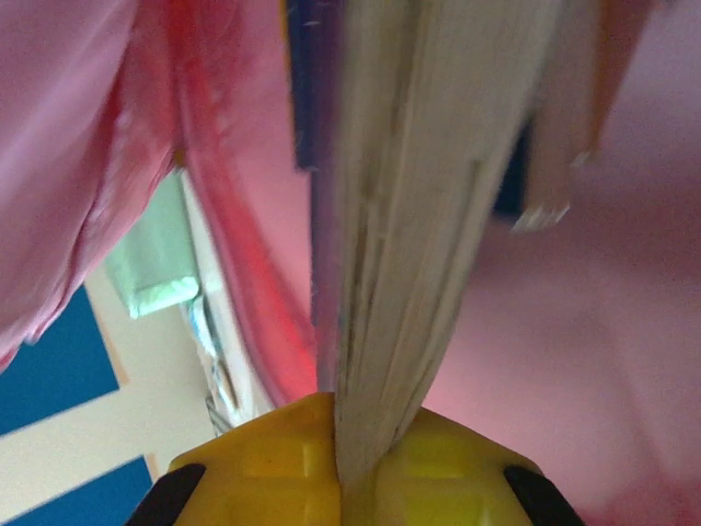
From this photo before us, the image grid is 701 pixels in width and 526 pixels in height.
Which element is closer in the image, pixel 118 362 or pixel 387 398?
pixel 387 398

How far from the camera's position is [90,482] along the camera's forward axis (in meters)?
0.70

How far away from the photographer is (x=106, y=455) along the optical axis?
27.94 inches

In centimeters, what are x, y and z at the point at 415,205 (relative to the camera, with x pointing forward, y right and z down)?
(6.1, 0.9, -0.8)

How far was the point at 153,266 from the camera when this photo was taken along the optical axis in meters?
0.53

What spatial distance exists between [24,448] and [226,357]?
0.37 meters

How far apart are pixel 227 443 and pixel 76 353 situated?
0.75 metres

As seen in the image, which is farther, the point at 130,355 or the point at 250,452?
the point at 130,355

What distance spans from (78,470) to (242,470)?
0.81 meters

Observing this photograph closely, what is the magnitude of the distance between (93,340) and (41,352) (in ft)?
0.23

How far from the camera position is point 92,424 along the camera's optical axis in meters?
0.70

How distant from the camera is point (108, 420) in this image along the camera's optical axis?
27.97 inches

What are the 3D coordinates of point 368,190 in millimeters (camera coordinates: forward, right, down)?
(61, 3, -10)

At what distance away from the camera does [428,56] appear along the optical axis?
2.18 inches

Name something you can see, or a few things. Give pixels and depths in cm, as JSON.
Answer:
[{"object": "book", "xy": [427, 186], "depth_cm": 6.0}]

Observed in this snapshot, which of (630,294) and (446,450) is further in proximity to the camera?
(630,294)

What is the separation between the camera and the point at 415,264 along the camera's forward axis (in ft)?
0.21

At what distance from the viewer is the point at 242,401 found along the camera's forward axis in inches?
22.60
